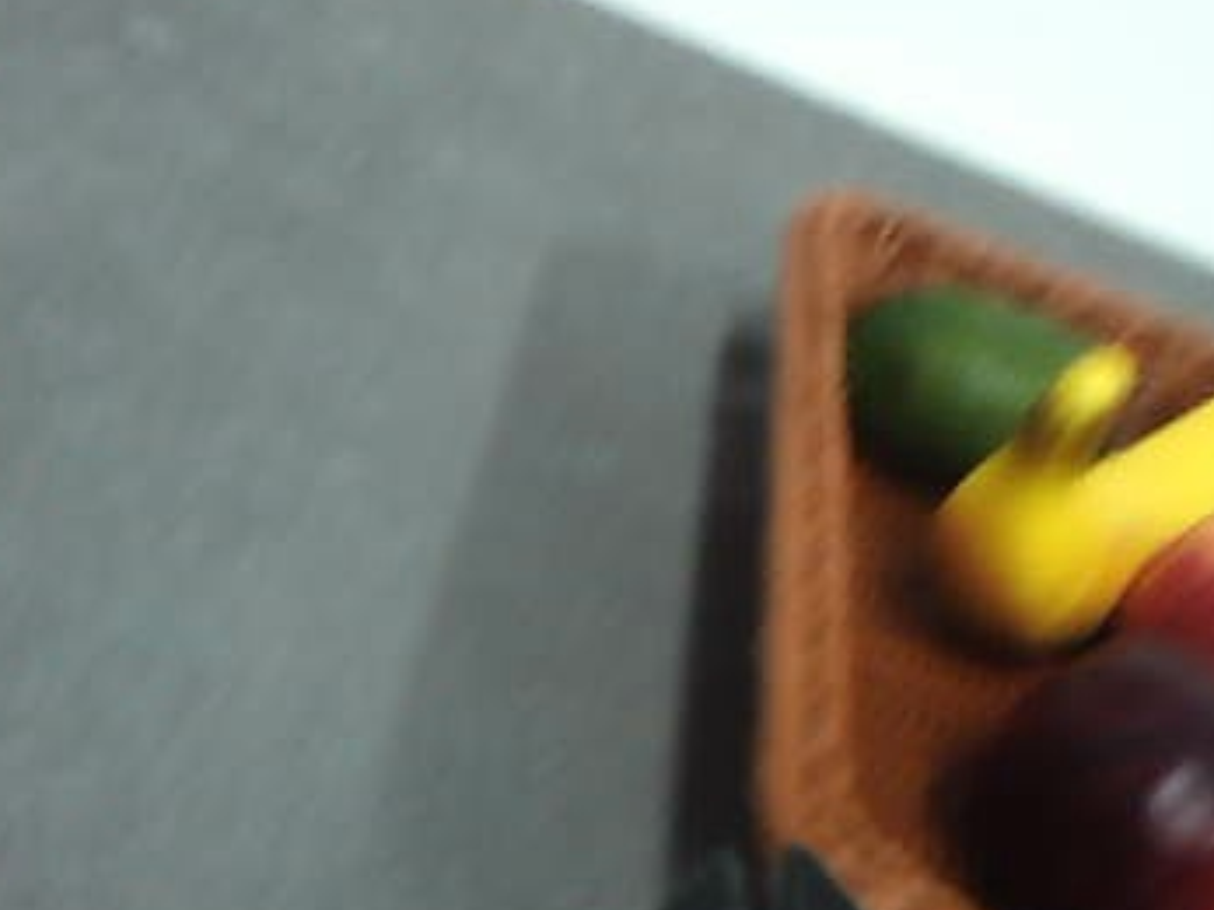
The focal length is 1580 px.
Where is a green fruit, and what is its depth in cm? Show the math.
Pixel: (949, 365)
Edge pixels: (869, 449), (1000, 298)
Size in pixels = √((1000 − 869)² + (449 − 298)²) = 200 px
Physical size ≈ 5.8 cm
Depth = focal length × physical size ÷ size in pixels = 1580 × 5.8 ÷ 200 = 45.8 cm
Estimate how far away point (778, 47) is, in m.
0.708
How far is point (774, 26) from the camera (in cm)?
70.3
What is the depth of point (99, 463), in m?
0.341
